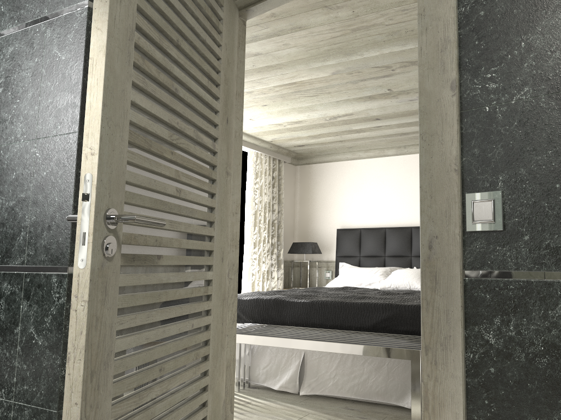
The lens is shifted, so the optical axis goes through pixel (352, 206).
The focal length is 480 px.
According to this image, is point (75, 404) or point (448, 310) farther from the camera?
point (448, 310)

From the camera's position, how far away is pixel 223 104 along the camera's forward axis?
2.32m

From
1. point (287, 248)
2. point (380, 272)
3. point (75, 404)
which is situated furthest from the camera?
point (287, 248)

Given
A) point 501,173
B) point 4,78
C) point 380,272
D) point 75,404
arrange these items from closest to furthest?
point 75,404
point 501,173
point 4,78
point 380,272

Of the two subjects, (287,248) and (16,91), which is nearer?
(16,91)

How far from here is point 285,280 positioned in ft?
24.4

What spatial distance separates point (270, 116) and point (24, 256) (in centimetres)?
375

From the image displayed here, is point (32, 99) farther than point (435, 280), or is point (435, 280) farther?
point (32, 99)

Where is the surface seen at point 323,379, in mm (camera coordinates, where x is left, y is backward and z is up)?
(238, -3939, -1425)

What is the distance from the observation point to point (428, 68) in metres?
1.75

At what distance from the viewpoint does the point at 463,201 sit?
163 cm

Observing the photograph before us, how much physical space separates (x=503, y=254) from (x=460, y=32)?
799 mm

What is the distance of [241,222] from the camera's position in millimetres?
6730

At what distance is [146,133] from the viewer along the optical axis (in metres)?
1.66

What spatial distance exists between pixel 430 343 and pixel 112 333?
1.01 m

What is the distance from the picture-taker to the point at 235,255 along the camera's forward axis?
2455mm

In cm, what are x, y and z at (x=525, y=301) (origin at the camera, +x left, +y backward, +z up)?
(-53, -148, -29)

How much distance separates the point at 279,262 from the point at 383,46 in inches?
163

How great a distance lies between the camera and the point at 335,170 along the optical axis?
24.7ft

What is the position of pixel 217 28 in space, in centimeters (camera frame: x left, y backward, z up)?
(64, -227, 85)

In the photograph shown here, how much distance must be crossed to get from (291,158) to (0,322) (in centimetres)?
570

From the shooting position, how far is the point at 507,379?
1.49 metres

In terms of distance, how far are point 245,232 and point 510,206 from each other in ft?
17.7
